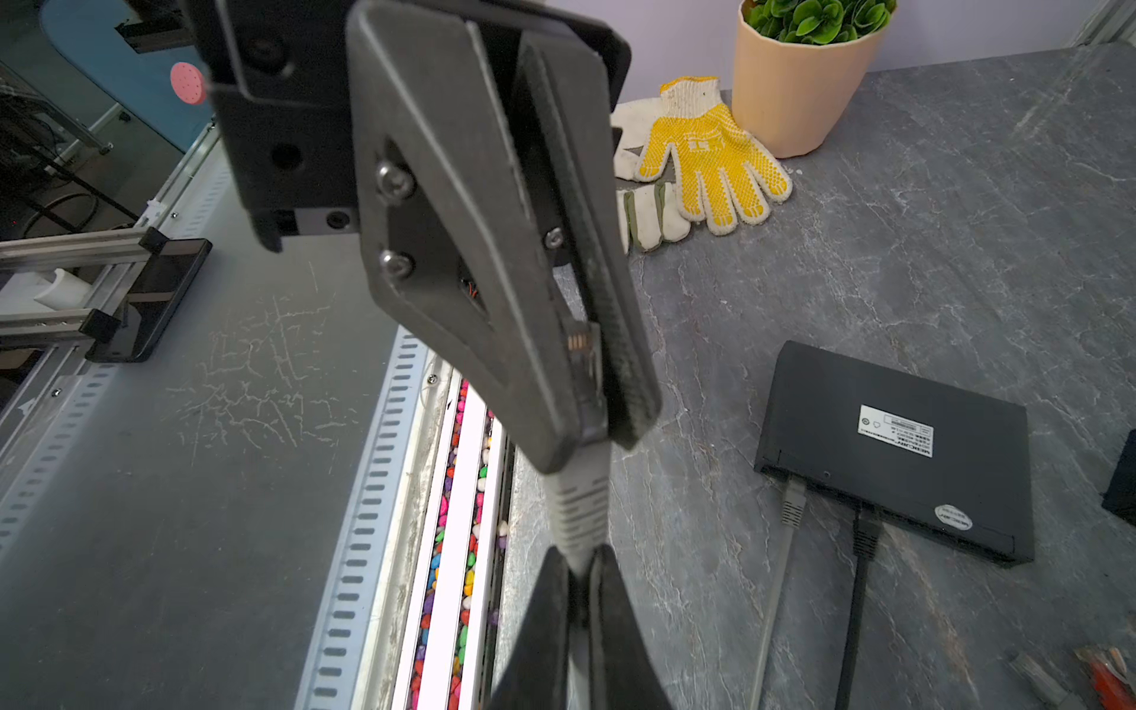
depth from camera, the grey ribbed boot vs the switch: closer
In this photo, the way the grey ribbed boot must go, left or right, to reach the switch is right.
